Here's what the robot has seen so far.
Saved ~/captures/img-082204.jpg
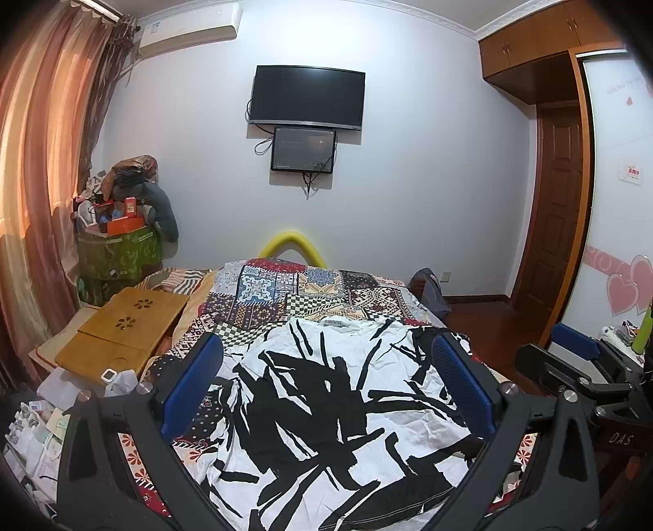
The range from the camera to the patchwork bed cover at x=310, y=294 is 0.87 m.
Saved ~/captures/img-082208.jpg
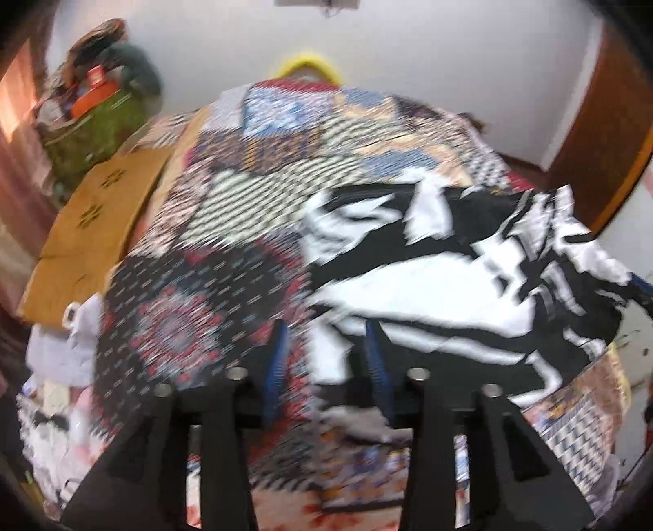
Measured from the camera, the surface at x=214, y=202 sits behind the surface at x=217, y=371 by 0.18 m.
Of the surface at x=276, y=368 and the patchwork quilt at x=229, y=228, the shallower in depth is the surface at x=276, y=368.
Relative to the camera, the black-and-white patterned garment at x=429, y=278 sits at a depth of 0.21 m.
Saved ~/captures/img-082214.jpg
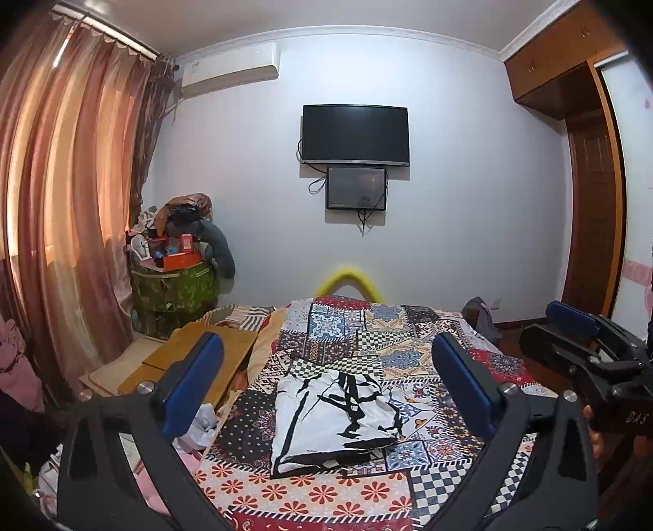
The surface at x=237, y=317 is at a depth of 1.11 m.
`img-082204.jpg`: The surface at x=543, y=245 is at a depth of 1.63 m.
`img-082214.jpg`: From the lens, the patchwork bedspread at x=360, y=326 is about 0.90 m away.
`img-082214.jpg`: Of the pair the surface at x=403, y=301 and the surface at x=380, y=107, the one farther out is the surface at x=403, y=301.
